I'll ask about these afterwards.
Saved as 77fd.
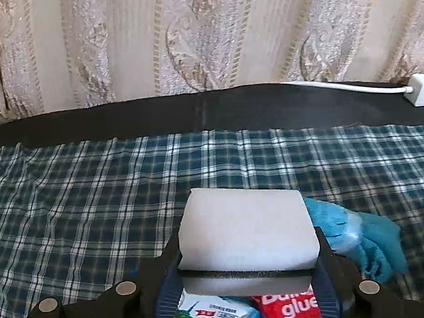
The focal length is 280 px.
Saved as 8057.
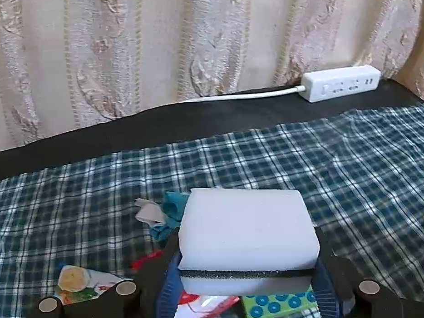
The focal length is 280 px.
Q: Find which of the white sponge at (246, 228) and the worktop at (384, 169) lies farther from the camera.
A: The worktop.
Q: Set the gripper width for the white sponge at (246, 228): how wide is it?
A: 52 millimeters.
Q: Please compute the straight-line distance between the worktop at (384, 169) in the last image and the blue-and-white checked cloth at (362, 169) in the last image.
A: 34 millimeters.
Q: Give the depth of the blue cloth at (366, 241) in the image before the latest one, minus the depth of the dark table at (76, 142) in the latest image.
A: -184 millimeters.
